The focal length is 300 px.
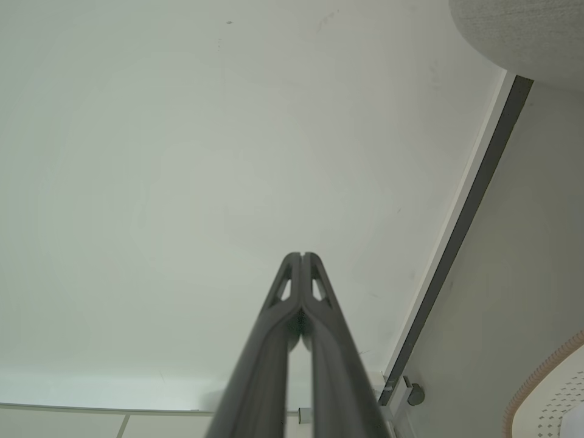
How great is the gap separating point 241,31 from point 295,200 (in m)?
0.334

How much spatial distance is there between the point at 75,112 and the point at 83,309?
553 millimetres

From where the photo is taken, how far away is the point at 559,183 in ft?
1.628

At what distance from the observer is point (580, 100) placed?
466mm

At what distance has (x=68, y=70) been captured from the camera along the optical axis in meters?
0.554

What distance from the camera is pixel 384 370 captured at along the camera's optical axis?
1.016 metres

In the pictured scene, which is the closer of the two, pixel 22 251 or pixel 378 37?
pixel 378 37

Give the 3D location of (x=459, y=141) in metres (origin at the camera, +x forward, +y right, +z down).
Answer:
(0.626, 0.358, -0.167)

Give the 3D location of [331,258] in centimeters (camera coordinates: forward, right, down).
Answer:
(76.7, 10.3, 10.4)

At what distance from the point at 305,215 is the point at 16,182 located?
25.13 inches

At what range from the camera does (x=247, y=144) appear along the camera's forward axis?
0.624 meters

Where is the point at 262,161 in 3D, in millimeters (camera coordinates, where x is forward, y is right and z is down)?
(643, -63, -122)

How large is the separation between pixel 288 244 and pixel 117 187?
403 mm

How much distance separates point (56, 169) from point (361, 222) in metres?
0.679

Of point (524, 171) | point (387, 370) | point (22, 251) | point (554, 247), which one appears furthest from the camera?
point (387, 370)

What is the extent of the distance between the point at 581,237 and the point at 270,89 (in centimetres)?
59.6

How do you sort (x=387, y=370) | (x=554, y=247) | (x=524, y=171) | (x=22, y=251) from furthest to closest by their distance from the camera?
(x=387, y=370) → (x=22, y=251) → (x=524, y=171) → (x=554, y=247)

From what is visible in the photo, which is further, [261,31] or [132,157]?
[132,157]

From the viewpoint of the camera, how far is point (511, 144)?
0.615 meters

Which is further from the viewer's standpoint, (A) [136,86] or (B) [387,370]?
(B) [387,370]

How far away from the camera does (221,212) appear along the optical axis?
699mm

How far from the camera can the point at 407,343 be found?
3.047 ft

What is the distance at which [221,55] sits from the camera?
54.7 cm
